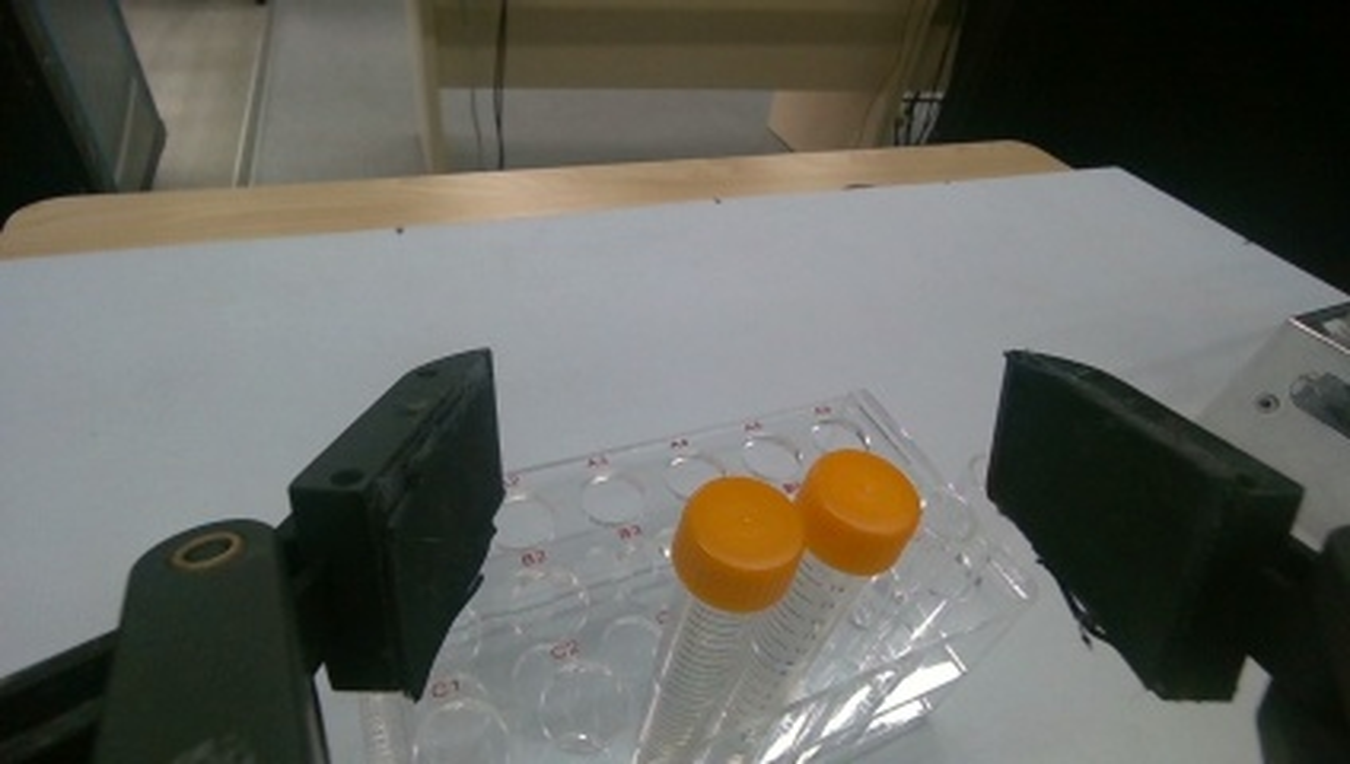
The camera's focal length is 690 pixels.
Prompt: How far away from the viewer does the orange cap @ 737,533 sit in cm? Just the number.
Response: 11.2

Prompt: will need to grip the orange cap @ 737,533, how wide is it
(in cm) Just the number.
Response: 1.9

